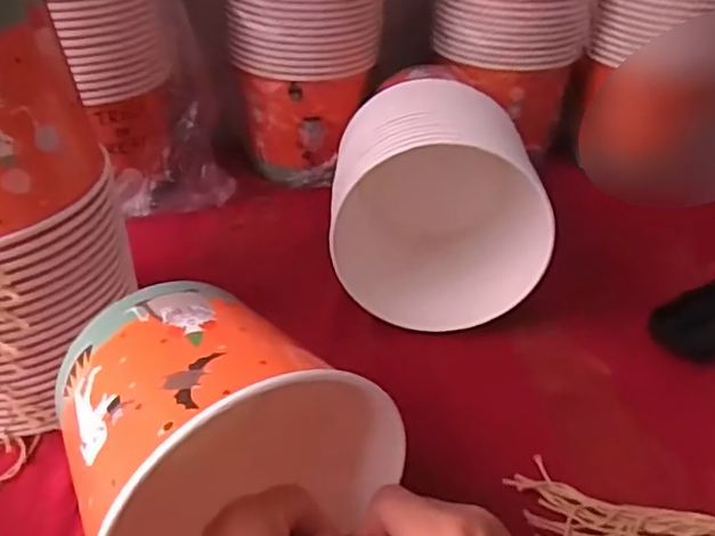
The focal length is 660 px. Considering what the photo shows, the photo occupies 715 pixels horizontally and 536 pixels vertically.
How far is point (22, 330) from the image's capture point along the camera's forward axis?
395 millimetres

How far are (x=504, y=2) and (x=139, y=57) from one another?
1.170ft

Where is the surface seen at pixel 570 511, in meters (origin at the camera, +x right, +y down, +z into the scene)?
(0.133, 0.152, 0.417)

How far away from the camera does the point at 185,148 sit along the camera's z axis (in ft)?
2.181

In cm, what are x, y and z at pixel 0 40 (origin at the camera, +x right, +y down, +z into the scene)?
(-18.8, -12.0, 34.4)

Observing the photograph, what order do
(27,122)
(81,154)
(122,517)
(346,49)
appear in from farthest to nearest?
(346,49), (81,154), (27,122), (122,517)

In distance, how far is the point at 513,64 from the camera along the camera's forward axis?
69.3 cm

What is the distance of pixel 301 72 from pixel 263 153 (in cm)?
11.6

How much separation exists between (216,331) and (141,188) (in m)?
0.387

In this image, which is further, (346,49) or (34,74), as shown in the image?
(346,49)

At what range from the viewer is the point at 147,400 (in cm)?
29.4

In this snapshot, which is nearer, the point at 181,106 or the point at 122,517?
the point at 122,517

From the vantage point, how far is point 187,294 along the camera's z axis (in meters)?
0.375

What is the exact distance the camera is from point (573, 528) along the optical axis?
1.335 feet

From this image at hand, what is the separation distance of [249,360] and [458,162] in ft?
0.793

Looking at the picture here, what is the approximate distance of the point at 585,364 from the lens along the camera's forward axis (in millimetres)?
518

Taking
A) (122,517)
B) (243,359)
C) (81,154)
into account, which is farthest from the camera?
(81,154)

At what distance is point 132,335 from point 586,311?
38.5 cm

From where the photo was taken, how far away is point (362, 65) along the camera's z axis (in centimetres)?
65.3

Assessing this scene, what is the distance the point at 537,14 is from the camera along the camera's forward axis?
66.1 cm

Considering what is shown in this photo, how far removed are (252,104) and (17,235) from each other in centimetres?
36.6

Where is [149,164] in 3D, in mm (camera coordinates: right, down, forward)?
(-211, -105, 669)
